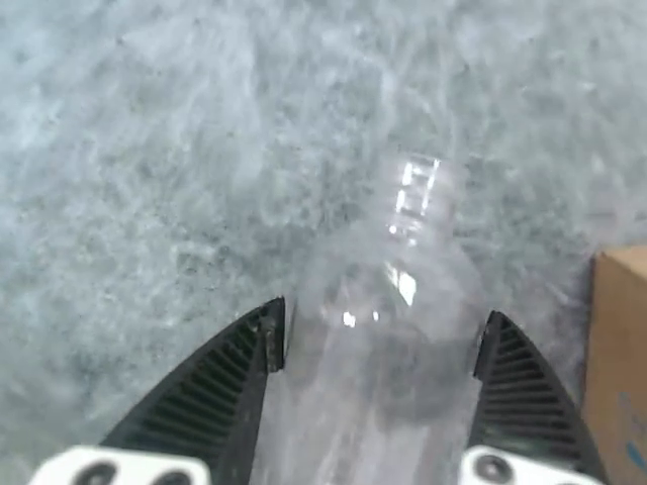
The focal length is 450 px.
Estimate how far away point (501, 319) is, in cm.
12.4
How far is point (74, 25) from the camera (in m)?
0.107
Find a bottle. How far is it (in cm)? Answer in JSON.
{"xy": [387, 318], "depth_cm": 12.3}
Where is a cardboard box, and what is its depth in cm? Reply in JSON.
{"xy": [617, 369], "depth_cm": 11.9}
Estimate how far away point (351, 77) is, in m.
0.112
